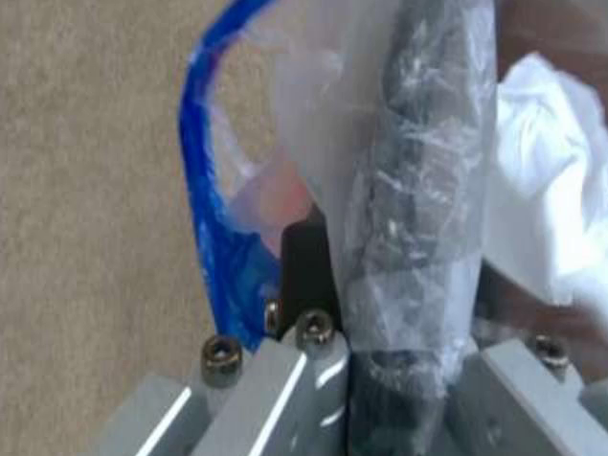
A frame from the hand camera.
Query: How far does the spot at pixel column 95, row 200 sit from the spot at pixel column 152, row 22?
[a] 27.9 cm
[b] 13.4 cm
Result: b
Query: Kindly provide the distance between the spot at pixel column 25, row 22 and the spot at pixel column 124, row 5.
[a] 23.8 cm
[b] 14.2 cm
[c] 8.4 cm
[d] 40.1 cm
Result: c
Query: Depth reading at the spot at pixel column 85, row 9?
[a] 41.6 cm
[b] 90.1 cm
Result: a
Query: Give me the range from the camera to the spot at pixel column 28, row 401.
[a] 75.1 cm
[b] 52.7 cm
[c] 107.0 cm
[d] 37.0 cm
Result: d
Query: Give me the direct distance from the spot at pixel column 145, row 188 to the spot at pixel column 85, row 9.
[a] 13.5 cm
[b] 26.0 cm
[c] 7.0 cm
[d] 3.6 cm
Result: a
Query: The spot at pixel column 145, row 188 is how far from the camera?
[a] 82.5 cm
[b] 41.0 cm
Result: b
